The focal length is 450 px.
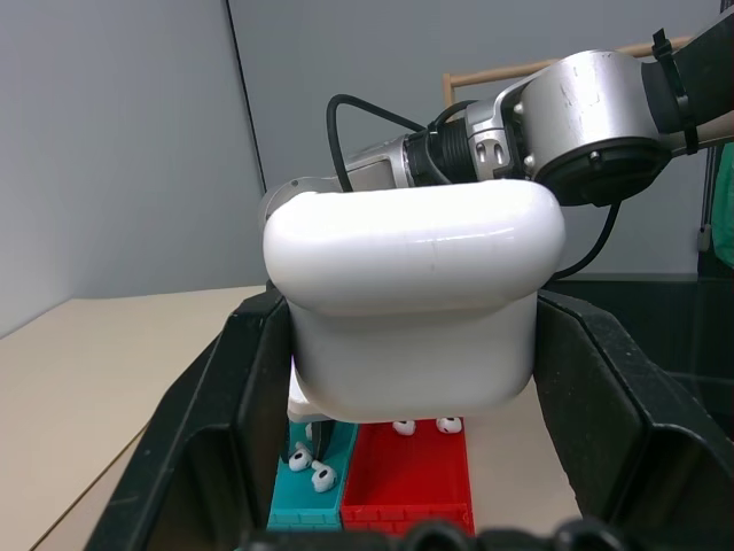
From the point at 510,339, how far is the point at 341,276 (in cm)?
3.6

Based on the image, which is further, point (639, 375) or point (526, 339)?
point (526, 339)

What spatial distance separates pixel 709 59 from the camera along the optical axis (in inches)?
8.64

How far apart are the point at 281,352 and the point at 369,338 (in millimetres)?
17

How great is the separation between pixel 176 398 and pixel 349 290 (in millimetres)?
31

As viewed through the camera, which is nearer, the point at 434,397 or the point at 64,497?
the point at 434,397

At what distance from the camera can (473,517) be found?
235 millimetres

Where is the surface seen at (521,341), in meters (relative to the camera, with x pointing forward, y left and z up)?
(0.088, -0.030, -0.012)

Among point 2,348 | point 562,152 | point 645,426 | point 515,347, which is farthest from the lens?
point 2,348

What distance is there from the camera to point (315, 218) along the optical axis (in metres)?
0.077

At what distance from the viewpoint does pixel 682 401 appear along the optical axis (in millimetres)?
60

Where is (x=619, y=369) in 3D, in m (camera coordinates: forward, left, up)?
(0.065, -0.037, -0.013)

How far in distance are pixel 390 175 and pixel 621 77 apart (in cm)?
13.7

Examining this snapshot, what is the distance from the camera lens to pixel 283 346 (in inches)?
3.48

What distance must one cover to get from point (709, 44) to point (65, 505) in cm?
48.3

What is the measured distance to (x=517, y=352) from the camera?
8.8 centimetres

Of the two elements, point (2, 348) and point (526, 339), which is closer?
point (526, 339)

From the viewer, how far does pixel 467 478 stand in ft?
0.887

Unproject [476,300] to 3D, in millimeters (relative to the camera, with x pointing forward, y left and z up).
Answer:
(78, -19, -4)

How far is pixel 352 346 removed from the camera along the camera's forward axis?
0.089 meters

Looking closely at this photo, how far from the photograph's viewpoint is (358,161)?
1.003 feet

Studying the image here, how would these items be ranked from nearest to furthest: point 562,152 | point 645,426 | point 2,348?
point 645,426, point 562,152, point 2,348
